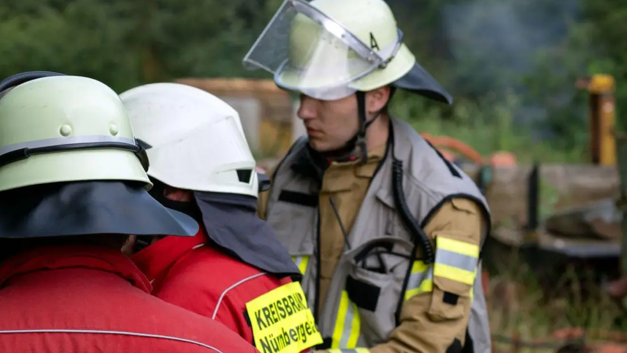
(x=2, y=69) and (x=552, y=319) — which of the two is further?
(x=2, y=69)

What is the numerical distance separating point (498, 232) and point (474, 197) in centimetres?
501

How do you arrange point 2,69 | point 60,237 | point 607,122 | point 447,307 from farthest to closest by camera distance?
point 2,69 → point 607,122 → point 447,307 → point 60,237

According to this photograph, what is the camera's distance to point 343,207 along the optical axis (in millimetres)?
3011

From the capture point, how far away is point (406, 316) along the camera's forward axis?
2.75 m

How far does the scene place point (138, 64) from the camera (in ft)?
61.8

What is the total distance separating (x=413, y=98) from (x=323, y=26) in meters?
12.6

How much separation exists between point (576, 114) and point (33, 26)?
1002cm

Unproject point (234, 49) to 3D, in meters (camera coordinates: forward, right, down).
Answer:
(20.12, -1.73, -2.75)

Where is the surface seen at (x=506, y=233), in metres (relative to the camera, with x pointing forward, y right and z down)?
(7.72, 1.60, 0.47)

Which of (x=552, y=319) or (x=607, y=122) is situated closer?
(x=552, y=319)

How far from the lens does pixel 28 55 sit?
1715 centimetres

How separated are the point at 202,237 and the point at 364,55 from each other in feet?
3.52

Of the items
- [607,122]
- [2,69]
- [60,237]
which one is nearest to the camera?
[60,237]

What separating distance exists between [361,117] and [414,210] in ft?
1.24

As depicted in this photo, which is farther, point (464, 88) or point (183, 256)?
point (464, 88)

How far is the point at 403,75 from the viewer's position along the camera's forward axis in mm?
3067

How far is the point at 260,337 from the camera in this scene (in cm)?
211

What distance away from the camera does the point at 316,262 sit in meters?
3.01

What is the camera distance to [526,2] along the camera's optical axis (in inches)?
695

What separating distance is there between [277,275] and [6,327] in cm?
93

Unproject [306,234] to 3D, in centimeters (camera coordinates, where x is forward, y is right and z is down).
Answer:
(303, -2, 19)

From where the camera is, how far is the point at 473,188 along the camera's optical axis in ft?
9.62
